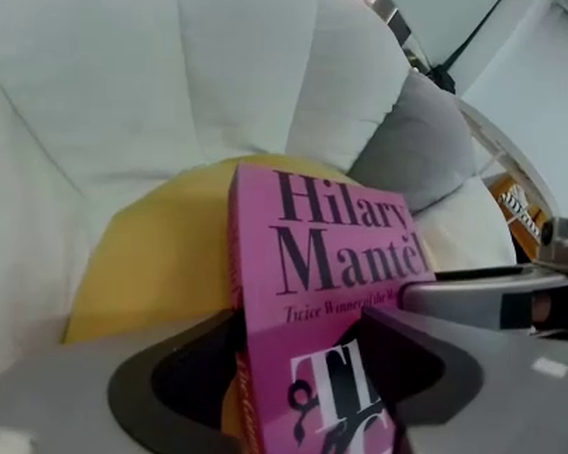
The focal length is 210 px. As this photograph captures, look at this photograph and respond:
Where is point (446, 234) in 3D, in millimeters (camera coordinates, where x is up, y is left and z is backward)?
(-15, -249, -275)

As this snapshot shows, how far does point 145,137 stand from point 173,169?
0.04 meters

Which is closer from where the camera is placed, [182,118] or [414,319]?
[414,319]

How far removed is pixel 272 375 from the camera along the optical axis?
0.259 feet

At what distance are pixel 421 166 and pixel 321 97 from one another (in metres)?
0.20

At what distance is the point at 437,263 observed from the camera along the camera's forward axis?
0.845 ft

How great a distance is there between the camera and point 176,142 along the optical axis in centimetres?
19.5

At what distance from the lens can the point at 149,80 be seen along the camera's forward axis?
15.7cm

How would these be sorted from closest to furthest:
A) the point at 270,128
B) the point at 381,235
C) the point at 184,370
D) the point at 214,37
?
the point at 184,370 → the point at 381,235 → the point at 214,37 → the point at 270,128

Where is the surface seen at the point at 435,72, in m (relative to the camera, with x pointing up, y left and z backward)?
(1.174, -1.147, -1.141)

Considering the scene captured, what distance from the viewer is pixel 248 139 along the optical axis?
256mm

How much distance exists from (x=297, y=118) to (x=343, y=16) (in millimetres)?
200

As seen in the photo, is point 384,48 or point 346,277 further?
point 384,48

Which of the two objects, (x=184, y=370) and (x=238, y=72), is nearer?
(x=184, y=370)

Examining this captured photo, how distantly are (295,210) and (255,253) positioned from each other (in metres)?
0.03

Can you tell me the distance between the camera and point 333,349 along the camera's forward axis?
9.7cm

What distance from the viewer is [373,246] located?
127 millimetres

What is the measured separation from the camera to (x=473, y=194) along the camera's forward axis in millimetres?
324

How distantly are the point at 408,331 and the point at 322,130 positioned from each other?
0.30 m

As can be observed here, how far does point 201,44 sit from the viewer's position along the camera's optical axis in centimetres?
17.7

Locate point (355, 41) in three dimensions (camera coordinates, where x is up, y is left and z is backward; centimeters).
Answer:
(29.5, -10.9, -25.3)

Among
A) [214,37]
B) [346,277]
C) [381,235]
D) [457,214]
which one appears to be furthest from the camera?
[457,214]

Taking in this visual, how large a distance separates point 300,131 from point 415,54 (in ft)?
4.73
